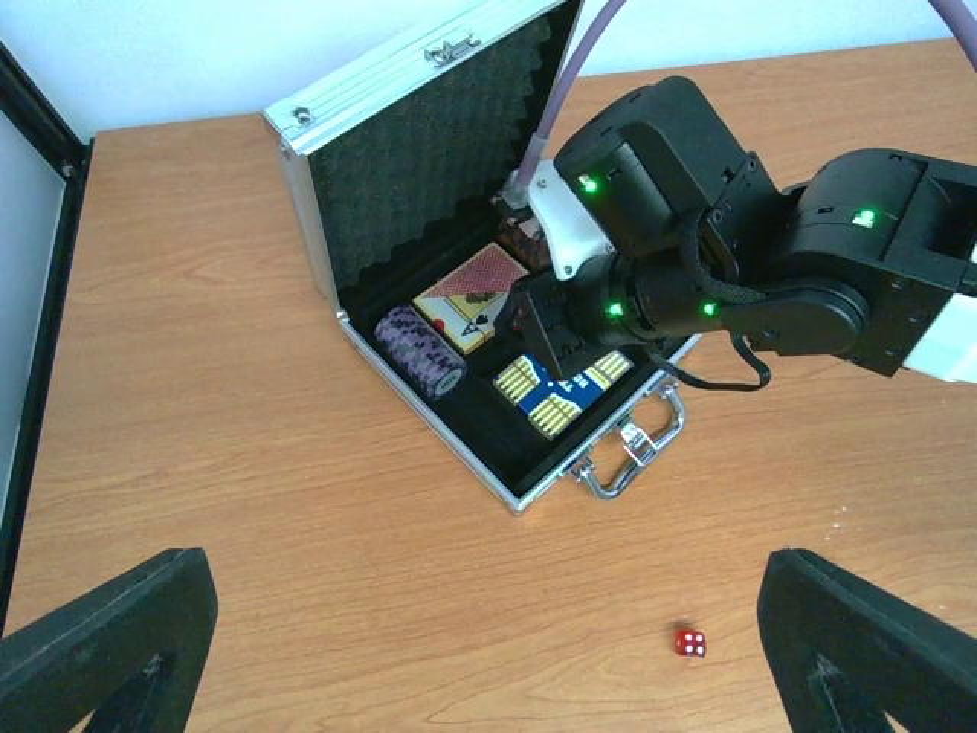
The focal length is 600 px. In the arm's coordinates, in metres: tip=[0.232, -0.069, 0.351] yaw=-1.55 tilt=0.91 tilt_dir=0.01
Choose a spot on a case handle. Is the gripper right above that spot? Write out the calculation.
Case handle: pixel (643, 446)
Where the gripper would land: (479, 655)
Offset right in the image ≈ 0.122 m
Offset up in the image ≈ 0.143 m
Image right, in the arm's axes = (cos(yaw), sin(yaw)) = (cos(-1.55), sin(-1.55)) = (0.021, -1.000)
Image up, in the arm's axes = (-sin(yaw), cos(yaw)) = (1.000, 0.021)
Move = offset right × image right + offset up × image up = 0.122 × (0.021, -1.000) + 0.143 × (1.000, 0.021) = (0.146, -0.119) m
New position = tip + move = (0.232, -0.069) + (0.146, -0.119) = (0.378, -0.188) m
Length of the move = √(0.146² + (-0.119)²) = 0.188 m
Lined up (within 0.02 m)? 0.188 ≥ 0.02, so no
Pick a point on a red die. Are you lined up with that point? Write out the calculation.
Red die: pixel (690, 642)
Where the gripper would land: (479, 655)
Offset right in the image ≈ 0.138 m
Offset up in the image ≈ 0.007 m
Image right, in the arm's axes = (cos(yaw), sin(yaw)) = (cos(-1.55), sin(-1.55)) = (0.021, -1.000)
Image up, in the arm's axes = (-sin(yaw), cos(yaw)) = (1.000, 0.021)
Move = offset right × image right + offset up × image up = 0.138 × (0.021, -1.000) + 0.007 × (1.000, 0.021) = (0.010, -0.138) m
New position = tip + move = (0.232, -0.069) + (0.010, -0.138) = (0.242, -0.207) m
Length of the move = √(0.010² + (-0.138)²) = 0.138 m
Lined up (within 0.02 m)? 0.138 ≥ 0.02, so no
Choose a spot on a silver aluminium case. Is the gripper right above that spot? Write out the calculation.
Silver aluminium case: pixel (310, 118)
Where the gripper would land: (479, 655)
Offset right in the image ≈ -0.086 m
Offset up in the image ≈ 0.229 m
Image right, in the arm's axes = (cos(yaw), sin(yaw)) = (cos(-1.55), sin(-1.55)) = (0.021, -1.000)
Image up, in the arm's axes = (-sin(yaw), cos(yaw)) = (1.000, 0.021)
Move = offset right × image right + offset up × image up = -0.086 × (0.021, -1.000) + 0.229 × (1.000, 0.021) = (0.227, 0.091) m
New position = tip + move = (0.232, -0.069) + (0.227, 0.091) = (0.459, 0.022) m
Length of the move = √(0.227² + 0.091²) = 0.245 m
Lined up (within 0.02 m)? 0.245 ≥ 0.02, so no
